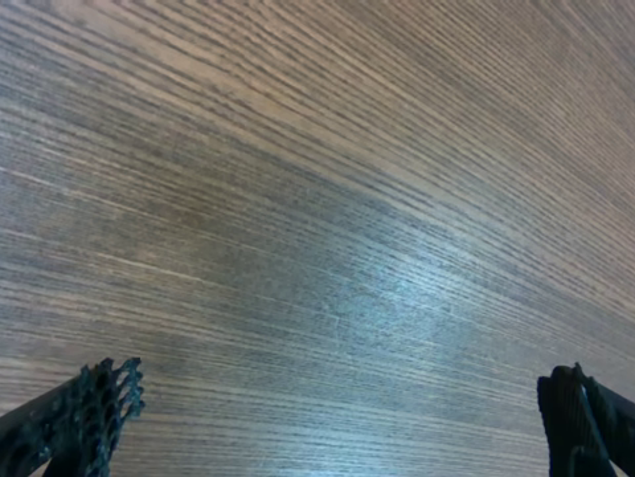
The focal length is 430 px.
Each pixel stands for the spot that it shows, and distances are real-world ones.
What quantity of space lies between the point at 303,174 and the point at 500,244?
0.102 metres

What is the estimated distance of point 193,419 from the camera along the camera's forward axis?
145 mm

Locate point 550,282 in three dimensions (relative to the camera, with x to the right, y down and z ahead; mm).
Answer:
(118, 22, 212)

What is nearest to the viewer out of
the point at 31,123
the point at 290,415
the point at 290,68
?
the point at 31,123

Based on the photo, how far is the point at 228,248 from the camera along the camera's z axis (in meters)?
0.138

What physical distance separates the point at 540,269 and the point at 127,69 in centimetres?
19.3

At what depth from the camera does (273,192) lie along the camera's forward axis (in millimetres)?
141

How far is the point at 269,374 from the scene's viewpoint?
0.154 metres

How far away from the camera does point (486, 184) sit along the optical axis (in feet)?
0.592

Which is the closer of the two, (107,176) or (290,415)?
(107,176)

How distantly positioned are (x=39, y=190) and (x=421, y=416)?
0.170 m

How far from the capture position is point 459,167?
0.565 feet

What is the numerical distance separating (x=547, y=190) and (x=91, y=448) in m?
0.199

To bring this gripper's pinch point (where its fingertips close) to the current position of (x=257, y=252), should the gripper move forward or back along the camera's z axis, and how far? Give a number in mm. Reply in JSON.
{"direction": "forward", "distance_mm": 48}

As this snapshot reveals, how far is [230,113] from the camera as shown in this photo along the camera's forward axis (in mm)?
131

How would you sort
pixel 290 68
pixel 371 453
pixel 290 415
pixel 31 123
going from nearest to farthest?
pixel 31 123 < pixel 290 68 < pixel 290 415 < pixel 371 453

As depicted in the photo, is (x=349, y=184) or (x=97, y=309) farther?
(x=349, y=184)

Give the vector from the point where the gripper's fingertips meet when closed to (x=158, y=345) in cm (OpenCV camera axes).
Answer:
(-5.2, -0.1, 4.0)

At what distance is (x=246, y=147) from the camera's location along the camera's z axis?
13.5 centimetres

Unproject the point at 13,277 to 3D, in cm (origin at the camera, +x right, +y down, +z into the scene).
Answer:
(-8.0, 1.0, 11.5)

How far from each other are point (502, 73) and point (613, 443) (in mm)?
146

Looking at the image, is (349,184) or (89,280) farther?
(349,184)

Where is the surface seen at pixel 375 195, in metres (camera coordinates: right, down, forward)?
(0.021, -0.016, 0.158)

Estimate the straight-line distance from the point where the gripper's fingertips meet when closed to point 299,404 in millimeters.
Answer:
73

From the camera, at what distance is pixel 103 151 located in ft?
0.389

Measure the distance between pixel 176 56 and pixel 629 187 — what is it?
0.234 m

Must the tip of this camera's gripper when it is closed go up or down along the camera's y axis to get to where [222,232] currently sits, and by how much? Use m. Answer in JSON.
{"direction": "up", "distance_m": 0.036}
